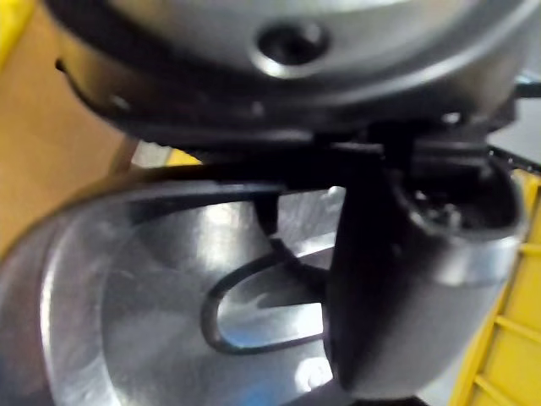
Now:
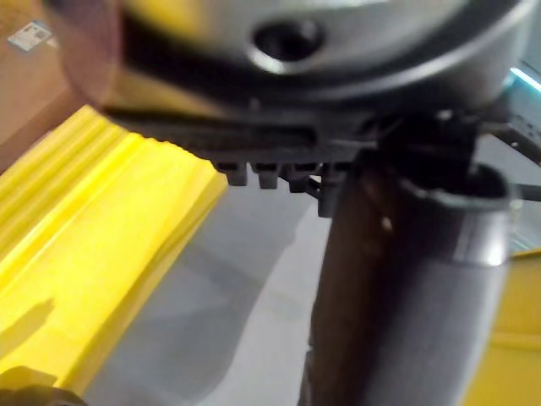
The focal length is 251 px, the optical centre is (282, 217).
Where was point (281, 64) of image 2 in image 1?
moved
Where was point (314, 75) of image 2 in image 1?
on the gripper
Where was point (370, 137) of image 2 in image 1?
on the gripper
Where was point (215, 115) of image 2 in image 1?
on the gripper
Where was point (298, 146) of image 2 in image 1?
on the gripper
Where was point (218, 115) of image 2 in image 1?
on the gripper
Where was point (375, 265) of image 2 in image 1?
on the gripper
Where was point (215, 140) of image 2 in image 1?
on the gripper
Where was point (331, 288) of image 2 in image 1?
on the gripper
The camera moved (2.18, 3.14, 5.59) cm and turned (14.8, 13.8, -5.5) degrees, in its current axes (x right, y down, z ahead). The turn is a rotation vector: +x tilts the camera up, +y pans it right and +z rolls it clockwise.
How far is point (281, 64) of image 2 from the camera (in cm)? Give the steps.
In image 1: it moved, so can't triangulate
Depth by eye ≈ 4.2 cm
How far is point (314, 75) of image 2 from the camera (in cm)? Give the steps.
In image 1: it moves with the camera, so can't triangulate
Depth by eye ≈ 4.3 cm
